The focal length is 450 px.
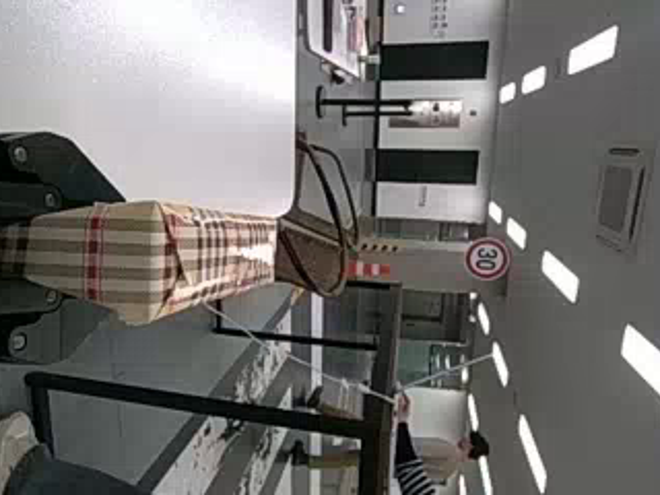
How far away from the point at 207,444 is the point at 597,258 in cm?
383.0

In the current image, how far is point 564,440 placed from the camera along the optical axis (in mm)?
4882

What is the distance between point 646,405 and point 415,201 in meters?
7.919

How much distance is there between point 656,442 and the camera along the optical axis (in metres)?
3.188

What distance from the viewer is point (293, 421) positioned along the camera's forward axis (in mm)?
1022

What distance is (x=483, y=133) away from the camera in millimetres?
10214

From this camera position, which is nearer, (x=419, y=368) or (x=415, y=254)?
(x=415, y=254)

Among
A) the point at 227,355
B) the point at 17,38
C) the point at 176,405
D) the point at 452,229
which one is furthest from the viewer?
the point at 452,229

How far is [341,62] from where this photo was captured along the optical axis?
1558mm

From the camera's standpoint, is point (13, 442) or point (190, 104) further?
point (13, 442)

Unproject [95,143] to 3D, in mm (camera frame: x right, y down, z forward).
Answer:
(-146, -65, 270)

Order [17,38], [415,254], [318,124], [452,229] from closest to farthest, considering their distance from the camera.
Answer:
[17,38] < [318,124] < [415,254] < [452,229]

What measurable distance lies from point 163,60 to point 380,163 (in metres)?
10.843

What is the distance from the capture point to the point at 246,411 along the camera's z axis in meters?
1.039

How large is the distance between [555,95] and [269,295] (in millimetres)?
4826

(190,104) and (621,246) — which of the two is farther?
(621,246)

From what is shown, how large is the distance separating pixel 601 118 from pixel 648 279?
1.827m

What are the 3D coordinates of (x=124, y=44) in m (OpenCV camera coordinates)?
(-0.139, -0.138, 0.294)

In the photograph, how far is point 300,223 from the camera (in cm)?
198.0

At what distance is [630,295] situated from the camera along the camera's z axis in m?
3.655

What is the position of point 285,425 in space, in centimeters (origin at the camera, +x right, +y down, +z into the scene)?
(-10.4, 41.1, 102.7)

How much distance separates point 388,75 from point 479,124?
2.349m

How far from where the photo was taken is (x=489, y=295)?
8447mm
